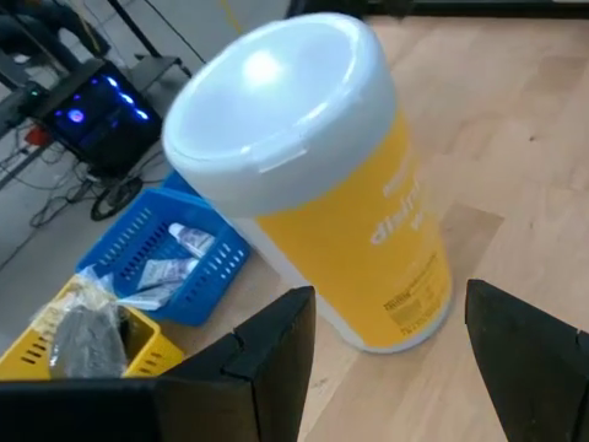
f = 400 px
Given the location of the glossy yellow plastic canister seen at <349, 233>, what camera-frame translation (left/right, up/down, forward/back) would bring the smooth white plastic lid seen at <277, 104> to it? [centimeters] 2.7 right; 5.0 down; 3.4 forward
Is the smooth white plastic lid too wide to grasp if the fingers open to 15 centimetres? no
